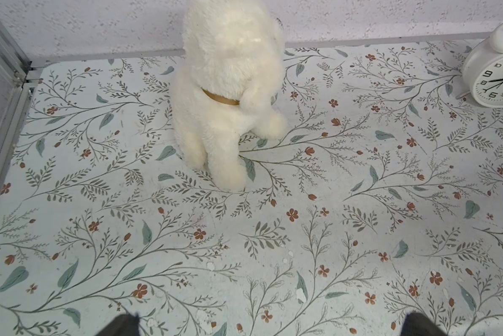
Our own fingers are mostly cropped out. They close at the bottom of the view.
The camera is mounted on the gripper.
Prompt: how far from the white plush dog are the gripper tips right now
(in inches) Round it.
Response: The separation between the fingertips and the white plush dog measures 9 inches.

